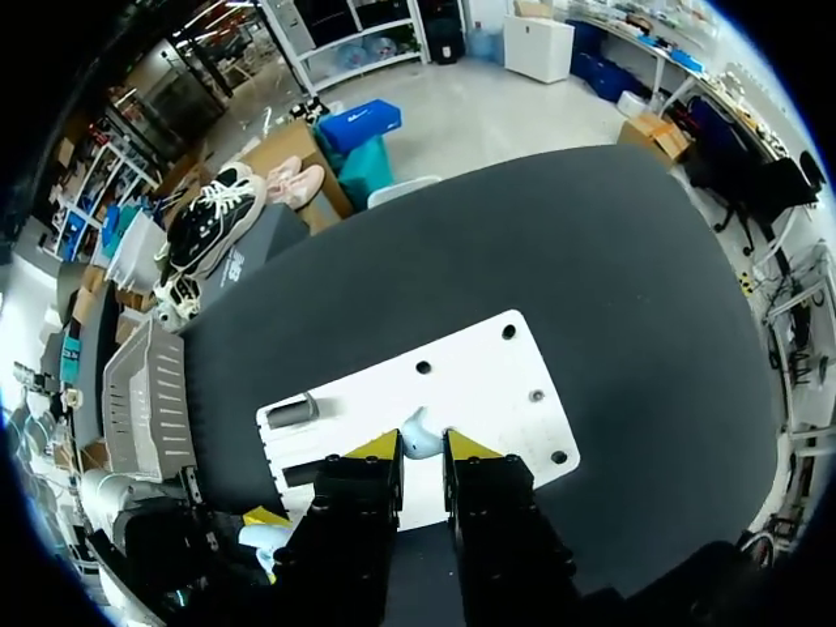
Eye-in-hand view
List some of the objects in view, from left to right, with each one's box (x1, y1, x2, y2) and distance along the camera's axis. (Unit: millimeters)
- black and white sneaker: [162, 165, 266, 283], 435 mm
- cardboard box: [240, 120, 354, 223], 802 mm
- white board with holes: [256, 310, 580, 530], 229 mm
- gray cylindrical part: [266, 393, 319, 428], 229 mm
- pink shoe: [266, 155, 302, 193], 683 mm
- pink shoe: [269, 165, 325, 210], 632 mm

